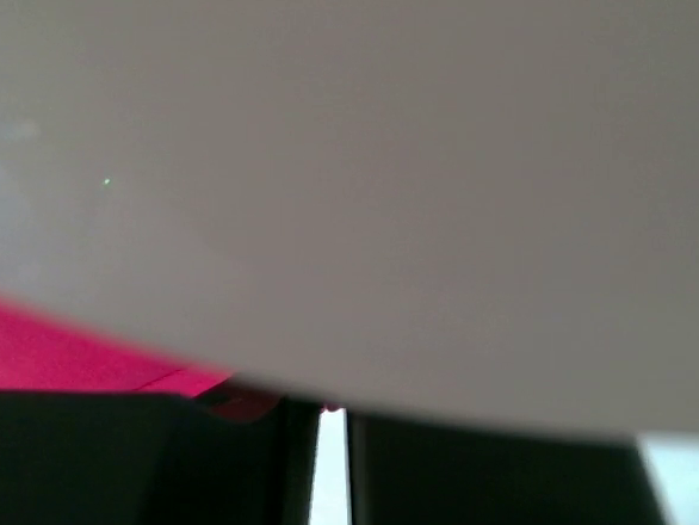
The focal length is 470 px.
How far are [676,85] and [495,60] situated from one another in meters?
0.043

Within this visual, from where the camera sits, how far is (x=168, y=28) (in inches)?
4.31

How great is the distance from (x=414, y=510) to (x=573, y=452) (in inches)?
0.46

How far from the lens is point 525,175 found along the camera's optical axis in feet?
0.364

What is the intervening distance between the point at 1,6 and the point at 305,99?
7.5 centimetres

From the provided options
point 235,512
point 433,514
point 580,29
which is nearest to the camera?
point 433,514

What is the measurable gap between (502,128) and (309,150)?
0.047 meters

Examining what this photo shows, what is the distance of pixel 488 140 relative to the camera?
111 mm

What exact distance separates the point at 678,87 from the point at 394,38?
0.222 ft

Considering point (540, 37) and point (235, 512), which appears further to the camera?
point (540, 37)

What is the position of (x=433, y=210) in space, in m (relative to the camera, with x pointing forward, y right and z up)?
(0.112, 0.020, 0.012)

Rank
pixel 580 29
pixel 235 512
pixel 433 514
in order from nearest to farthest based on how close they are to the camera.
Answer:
1. pixel 433 514
2. pixel 235 512
3. pixel 580 29

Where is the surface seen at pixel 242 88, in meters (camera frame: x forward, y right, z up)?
(0.112, -0.026, 0.042)

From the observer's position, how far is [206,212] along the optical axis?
0.119m

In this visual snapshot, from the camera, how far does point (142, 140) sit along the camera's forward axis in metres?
0.116

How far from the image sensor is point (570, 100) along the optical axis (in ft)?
0.355

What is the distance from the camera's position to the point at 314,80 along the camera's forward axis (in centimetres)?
10.9

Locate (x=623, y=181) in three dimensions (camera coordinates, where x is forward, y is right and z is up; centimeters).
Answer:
(11.1, 6.6, 1.9)

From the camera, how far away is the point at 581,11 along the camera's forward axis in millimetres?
100

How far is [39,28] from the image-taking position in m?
0.110

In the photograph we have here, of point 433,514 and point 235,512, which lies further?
point 235,512

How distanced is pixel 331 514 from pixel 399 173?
0.182 metres

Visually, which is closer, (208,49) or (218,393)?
(218,393)
